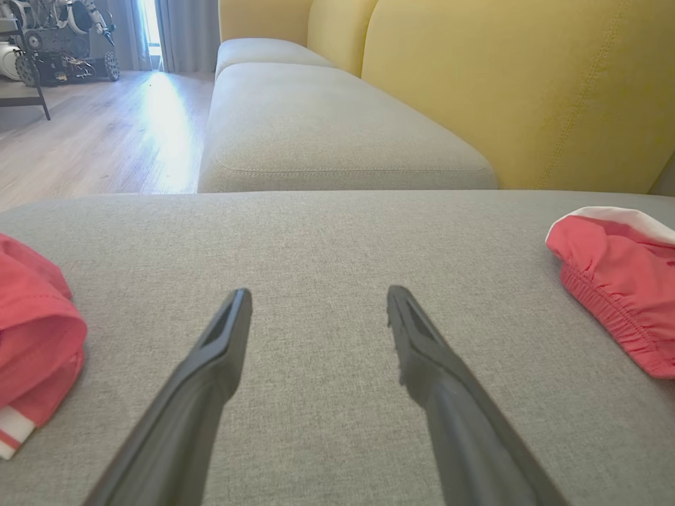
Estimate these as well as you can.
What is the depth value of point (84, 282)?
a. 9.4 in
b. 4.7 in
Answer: a
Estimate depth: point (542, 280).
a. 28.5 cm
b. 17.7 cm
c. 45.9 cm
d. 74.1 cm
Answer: a
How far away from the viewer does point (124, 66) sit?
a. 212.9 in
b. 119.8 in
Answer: b
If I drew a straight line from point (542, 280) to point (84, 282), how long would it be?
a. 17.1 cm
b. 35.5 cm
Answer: b
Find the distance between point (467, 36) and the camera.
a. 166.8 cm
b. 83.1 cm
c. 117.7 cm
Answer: b
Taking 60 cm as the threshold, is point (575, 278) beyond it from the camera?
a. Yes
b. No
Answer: b
